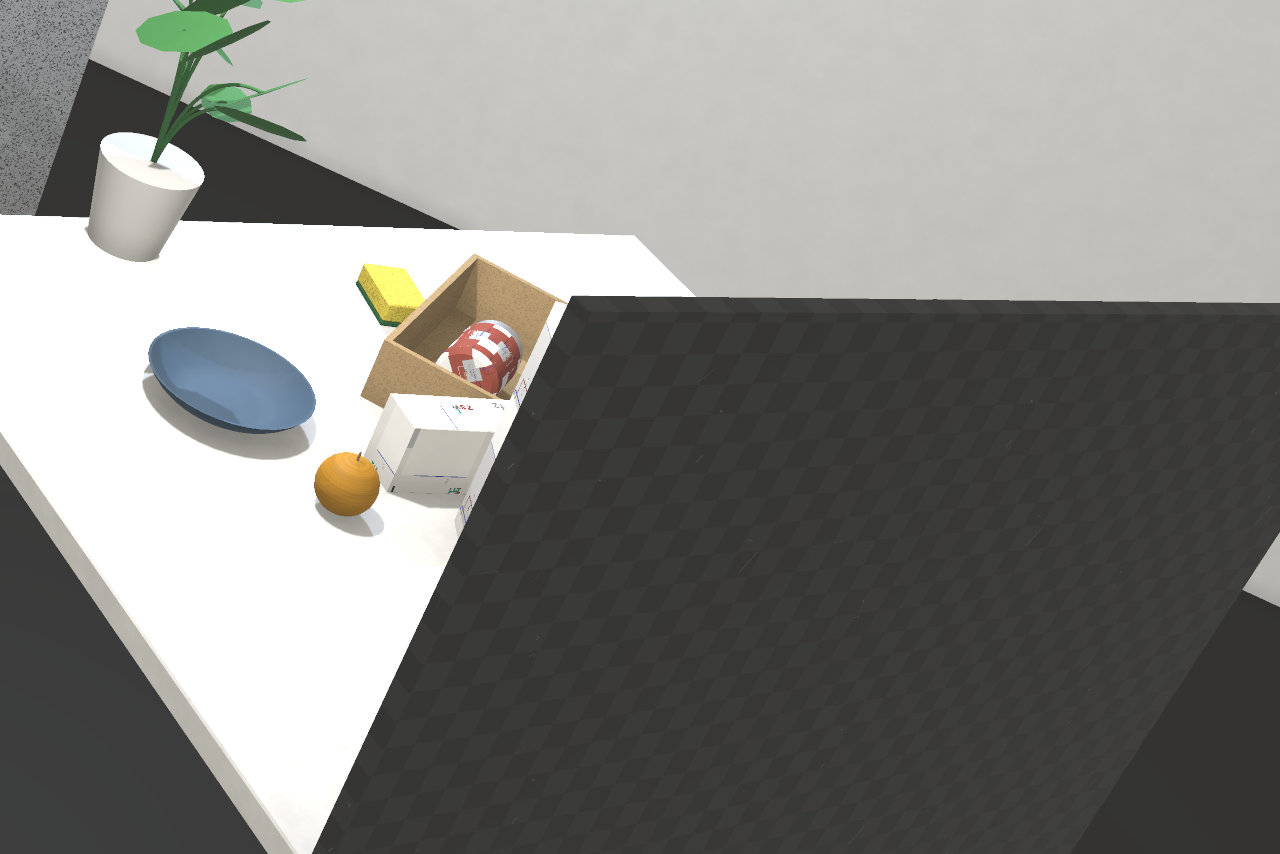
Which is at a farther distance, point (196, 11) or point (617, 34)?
point (617, 34)

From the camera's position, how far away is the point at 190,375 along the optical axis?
8.663 feet

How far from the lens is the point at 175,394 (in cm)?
254.1

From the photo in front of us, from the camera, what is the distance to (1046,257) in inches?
201.24

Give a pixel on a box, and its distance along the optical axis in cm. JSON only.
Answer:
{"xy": [432, 442], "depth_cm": 260.3}

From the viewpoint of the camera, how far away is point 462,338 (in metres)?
2.817

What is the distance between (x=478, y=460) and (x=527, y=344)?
38.1cm

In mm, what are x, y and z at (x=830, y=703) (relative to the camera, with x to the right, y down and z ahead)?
(178, 258, 2369)

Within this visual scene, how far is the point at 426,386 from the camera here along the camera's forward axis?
2731mm

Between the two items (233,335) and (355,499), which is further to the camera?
(233,335)

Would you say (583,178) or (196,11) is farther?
(583,178)

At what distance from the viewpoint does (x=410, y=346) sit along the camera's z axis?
285.4 centimetres

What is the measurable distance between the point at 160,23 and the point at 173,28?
0.017 meters

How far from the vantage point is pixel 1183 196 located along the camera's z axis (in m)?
5.016

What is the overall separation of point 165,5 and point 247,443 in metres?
2.758

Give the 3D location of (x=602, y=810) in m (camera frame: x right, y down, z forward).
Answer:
(-0.033, 0.339, 2.247)

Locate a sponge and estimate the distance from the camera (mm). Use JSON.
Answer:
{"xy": [389, 293], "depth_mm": 2917}

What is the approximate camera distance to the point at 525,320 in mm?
2998

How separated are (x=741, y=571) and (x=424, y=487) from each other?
1.951ft
